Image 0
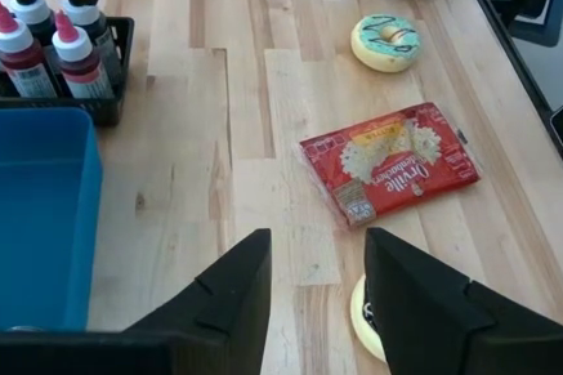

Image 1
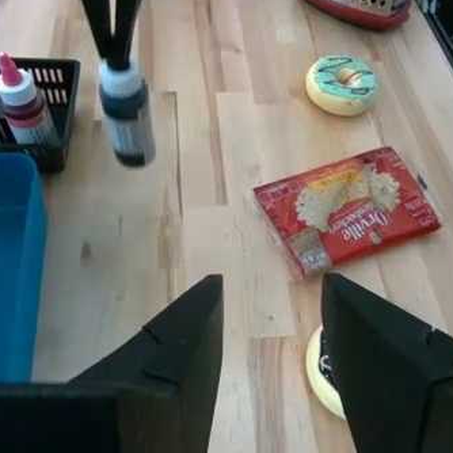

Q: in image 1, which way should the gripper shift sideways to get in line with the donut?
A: right
